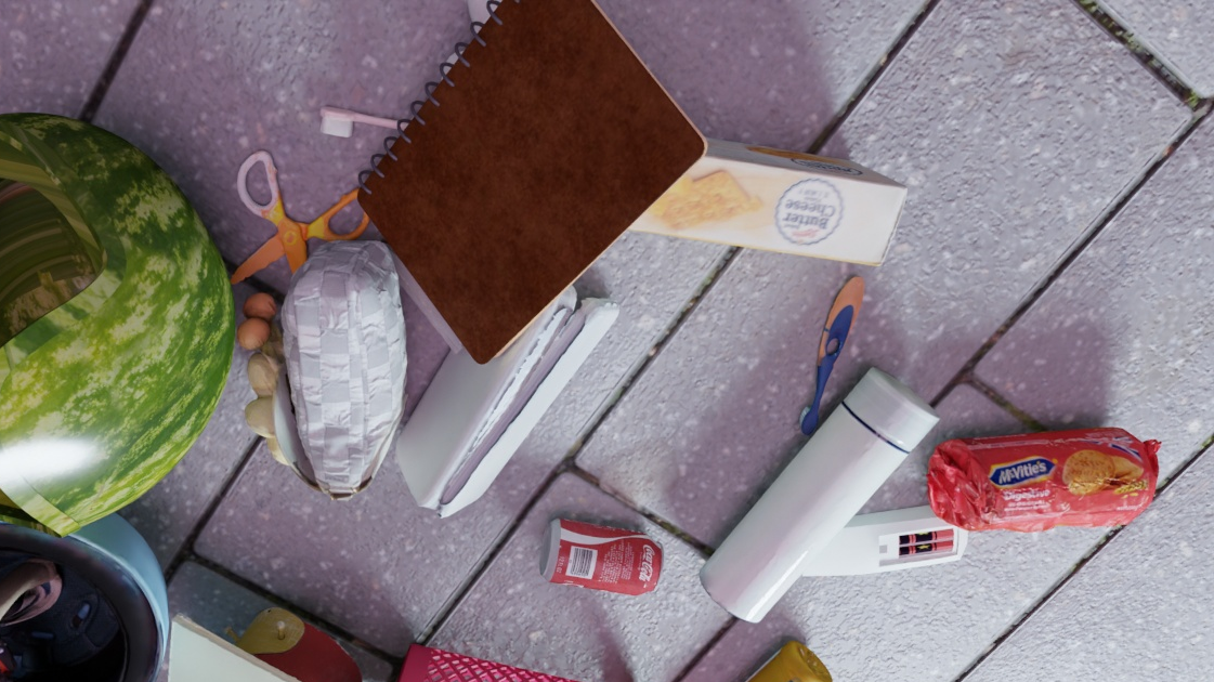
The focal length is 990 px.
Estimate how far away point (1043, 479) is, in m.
0.767
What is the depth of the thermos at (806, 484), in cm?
81.2
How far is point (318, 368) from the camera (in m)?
0.664
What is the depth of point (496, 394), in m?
0.707
